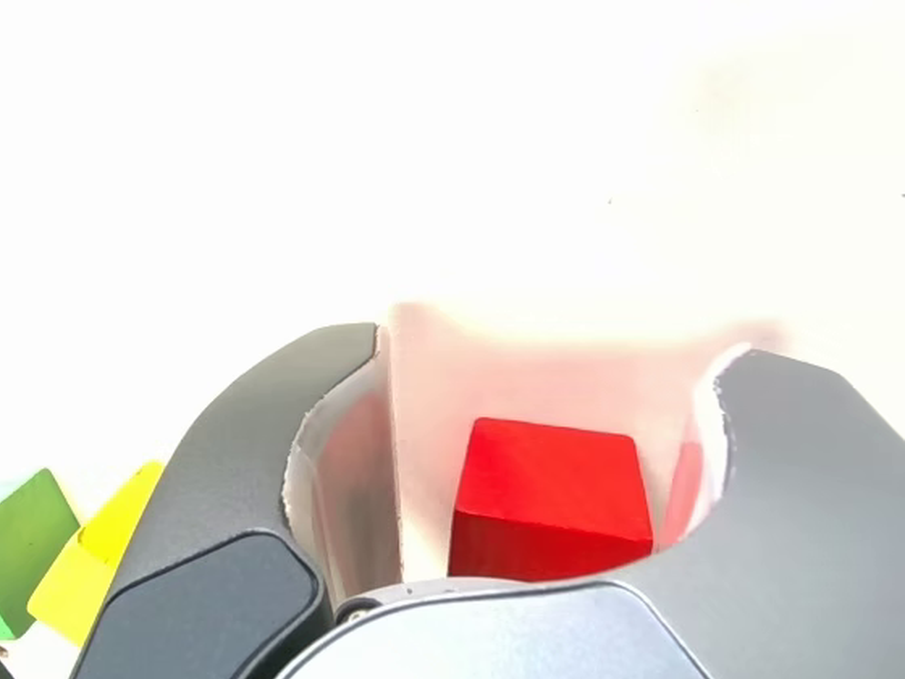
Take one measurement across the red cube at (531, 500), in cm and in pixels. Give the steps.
Real size ~ 4.0 cm
Edges: (457, 495), (649, 509)
Size in pixels = sqrt((649 - 457)**2 + (509 - 495)**2) = 193 px
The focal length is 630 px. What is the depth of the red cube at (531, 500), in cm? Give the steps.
Distance = focal length * real size / size in pixels = 630 * 4.0 / 193 = 13.1 cm
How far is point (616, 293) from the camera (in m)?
0.144
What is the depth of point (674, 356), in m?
0.147
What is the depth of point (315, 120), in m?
0.141
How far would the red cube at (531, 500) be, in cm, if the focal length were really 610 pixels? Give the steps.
Distance = focal length * real size / size in pixels = 610 * 4.0 / 193 = 12.6 cm
